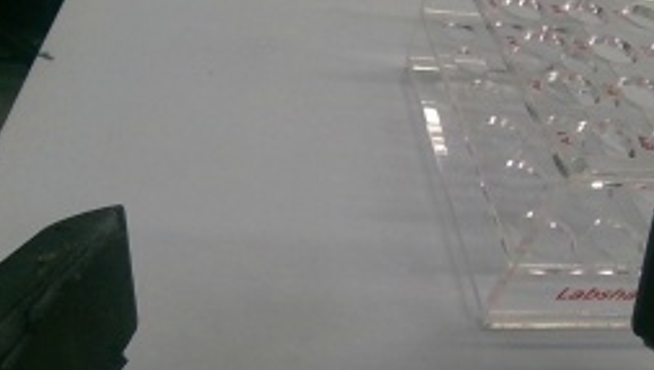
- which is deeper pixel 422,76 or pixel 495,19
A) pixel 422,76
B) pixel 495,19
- A)
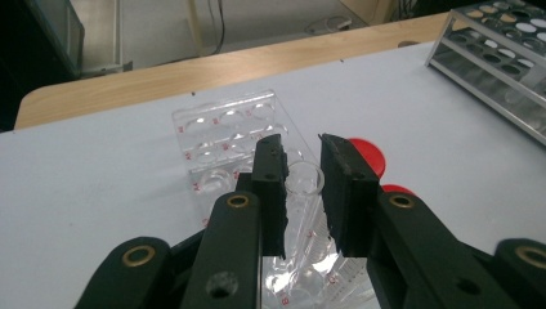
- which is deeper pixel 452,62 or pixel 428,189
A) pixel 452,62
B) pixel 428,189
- A)
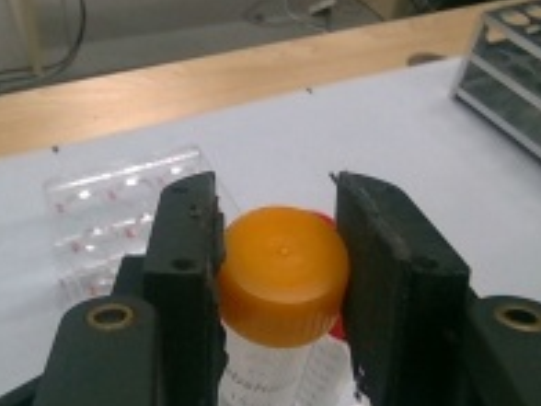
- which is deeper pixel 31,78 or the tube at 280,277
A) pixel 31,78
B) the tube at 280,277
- A)
